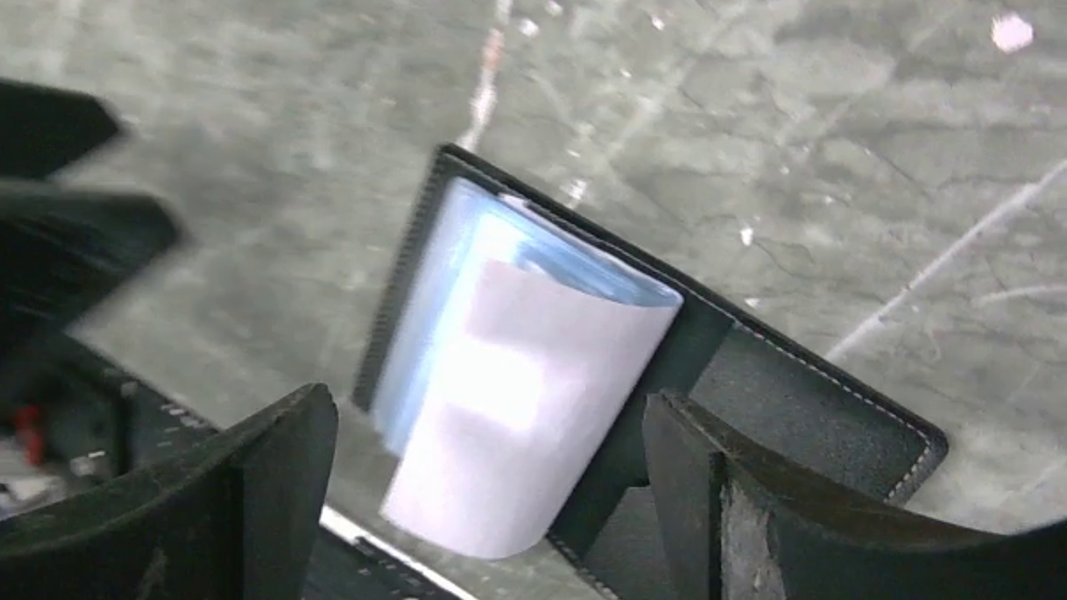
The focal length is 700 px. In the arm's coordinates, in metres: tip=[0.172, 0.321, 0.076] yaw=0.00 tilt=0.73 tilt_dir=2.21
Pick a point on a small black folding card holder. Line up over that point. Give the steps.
Small black folding card holder: pixel (720, 357)
Where the gripper would land: (585, 334)
Error right in the picture ~ 0.033 m
Error up in the picture ~ -0.007 m
Picture right, in the arm's axes = (cos(yaw), sin(yaw)) = (cos(0.00), sin(0.00)) = (1.000, 0.000)
Picture up, in the arm's axes = (-sin(yaw), cos(yaw)) = (0.000, 1.000)
Move = error right * picture right + error up * picture up = 0.033 * (1.000, 0.000) + (-0.007) * (0.000, 1.000) = (0.033, -0.007) m
New position = tip + move = (0.172, 0.321) + (0.033, -0.007) = (0.205, 0.314) m
Distance to move = sqrt(0.033**2 + (-0.007)**2) = 0.034 m
Lined up before moving (within 0.02 m)? 0.034 >= 0.02, so no
